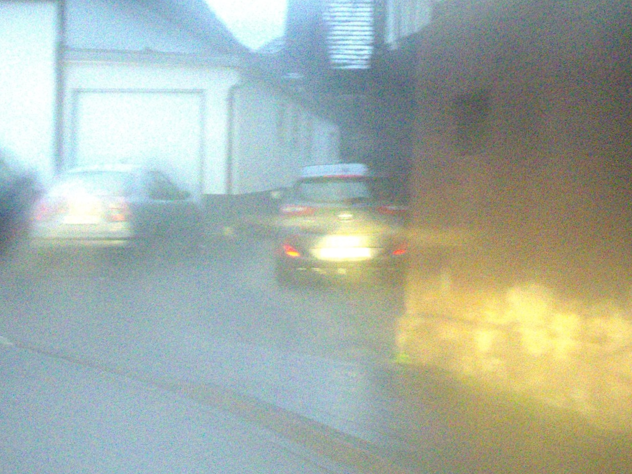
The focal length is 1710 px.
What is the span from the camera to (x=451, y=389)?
12137mm

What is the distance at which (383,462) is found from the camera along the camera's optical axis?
900 centimetres

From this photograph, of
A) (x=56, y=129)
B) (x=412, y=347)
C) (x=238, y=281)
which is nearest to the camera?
(x=412, y=347)

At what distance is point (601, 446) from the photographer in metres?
9.37

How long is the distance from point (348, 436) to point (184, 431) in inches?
44.8

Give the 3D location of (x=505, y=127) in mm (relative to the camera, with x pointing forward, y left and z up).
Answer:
(11573, -1277, 737)

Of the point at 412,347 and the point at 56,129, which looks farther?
the point at 56,129

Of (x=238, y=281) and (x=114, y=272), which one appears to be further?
(x=114, y=272)

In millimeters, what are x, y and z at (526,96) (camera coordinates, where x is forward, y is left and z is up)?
(11118, -1362, 905)

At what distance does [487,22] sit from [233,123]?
1671cm

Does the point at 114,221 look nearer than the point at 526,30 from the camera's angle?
No

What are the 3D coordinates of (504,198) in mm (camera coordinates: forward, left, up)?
(11563, -1274, 254)

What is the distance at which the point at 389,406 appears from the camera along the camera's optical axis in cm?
1062

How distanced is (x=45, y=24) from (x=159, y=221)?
7.29 metres

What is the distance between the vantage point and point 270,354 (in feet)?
46.6

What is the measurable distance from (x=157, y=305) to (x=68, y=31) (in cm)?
1102

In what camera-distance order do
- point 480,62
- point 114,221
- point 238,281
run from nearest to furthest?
point 480,62 < point 238,281 < point 114,221

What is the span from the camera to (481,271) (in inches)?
473

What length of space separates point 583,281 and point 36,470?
11.0ft

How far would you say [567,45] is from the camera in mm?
10354

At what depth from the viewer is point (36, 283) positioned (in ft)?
72.8

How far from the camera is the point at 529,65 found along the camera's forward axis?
1087cm

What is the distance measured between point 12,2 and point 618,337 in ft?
68.9
